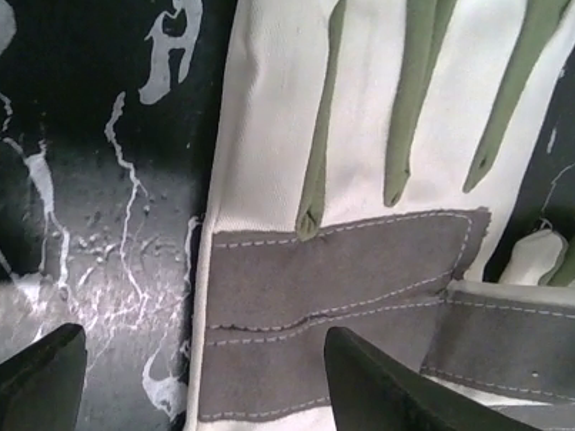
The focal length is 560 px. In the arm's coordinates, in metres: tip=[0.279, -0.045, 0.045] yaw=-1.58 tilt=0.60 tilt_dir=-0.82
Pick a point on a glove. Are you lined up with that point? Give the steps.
Glove: pixel (391, 83)
Spot straight below the gripper: (157, 282)
Gap right in the picture ~ 0.070 m
Gap up in the picture ~ 0.059 m
Picture right, in the arm's axes = (cos(yaw), sin(yaw)) = (cos(-1.58), sin(-1.58)) = (-0.009, -1.000)
Picture up, in the arm's axes = (-sin(yaw), cos(yaw)) = (1.000, -0.009)
Move = gap right * picture right + gap up * picture up = 0.070 * (-0.009, -1.000) + 0.059 * (1.000, -0.009) = (0.058, -0.071) m
New position = tip + move = (0.279, -0.045) + (0.058, -0.071) = (0.337, -0.116) m
Length of the move = sqrt(0.058**2 + (-0.071)**2) = 0.092 m
Lined up (within 0.02 m)? 0.092 >= 0.02, so no
